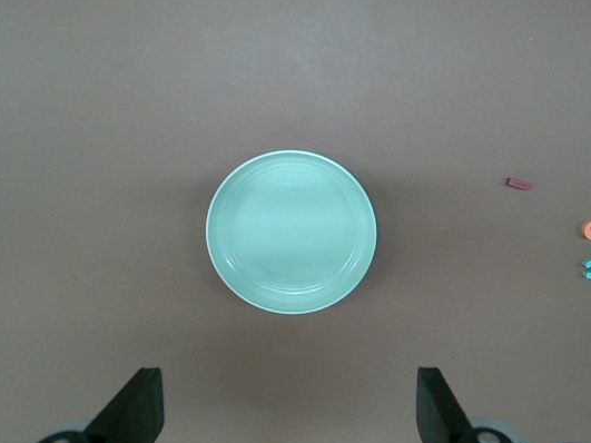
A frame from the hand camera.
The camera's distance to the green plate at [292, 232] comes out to 51.8 centimetres.
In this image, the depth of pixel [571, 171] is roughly 49.3 centimetres.
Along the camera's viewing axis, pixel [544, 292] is 53.1 centimetres out.
